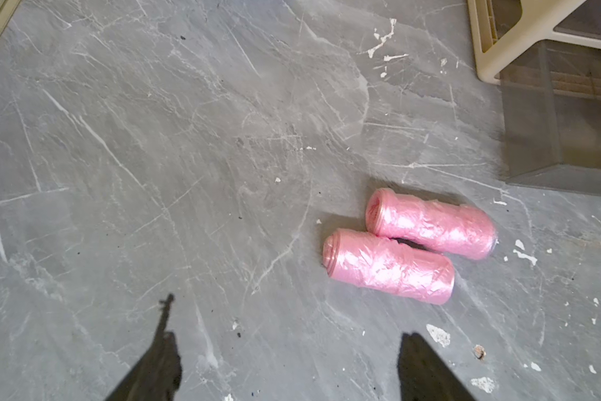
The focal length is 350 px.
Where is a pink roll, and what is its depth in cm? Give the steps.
Pixel: (371, 262)
Endpoints: (322, 249), (453, 282)
Size in pixels = √((453 - 322)² + (282 - 249)²) = 135 px
Actual size ≈ 10.3 cm
Distance = focal length × actual size / size in pixels = 350 × 10.3 / 135 = 26.7 cm
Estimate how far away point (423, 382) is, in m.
0.08
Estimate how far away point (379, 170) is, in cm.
33.4
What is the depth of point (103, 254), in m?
0.28
